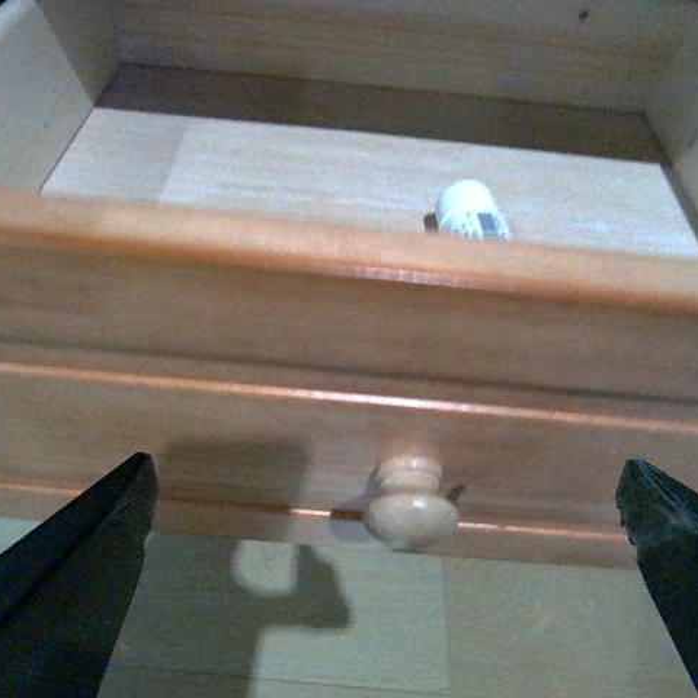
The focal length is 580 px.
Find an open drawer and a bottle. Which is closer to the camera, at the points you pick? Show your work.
Open drawer: at (304, 335), depth ≈ 11.9 cm
Bottle: at (471, 211), depth ≈ 25.9 cm
Depths: 11.9 < 25.9
Answer: open drawer
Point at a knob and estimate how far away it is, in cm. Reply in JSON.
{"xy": [410, 502], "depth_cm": 14.6}
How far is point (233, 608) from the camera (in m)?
0.453
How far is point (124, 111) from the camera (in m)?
0.322
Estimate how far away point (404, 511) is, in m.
0.146
